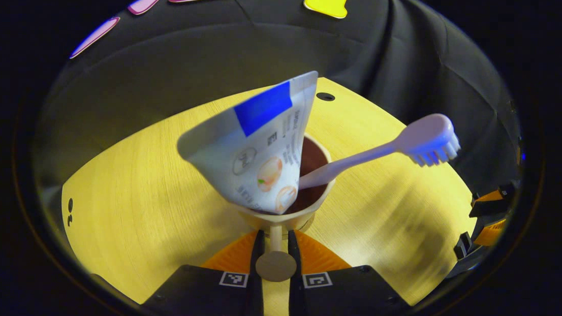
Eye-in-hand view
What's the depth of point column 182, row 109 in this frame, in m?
Around 0.331 metres.
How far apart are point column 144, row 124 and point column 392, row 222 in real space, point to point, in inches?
It's about 21.6 inches.
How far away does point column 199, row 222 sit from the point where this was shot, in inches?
Close to 7.0 inches.
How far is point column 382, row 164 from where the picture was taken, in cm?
Roughly 26.8 centimetres.
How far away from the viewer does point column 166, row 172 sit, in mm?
Looks like 223 millimetres.
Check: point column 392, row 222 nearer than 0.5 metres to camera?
yes
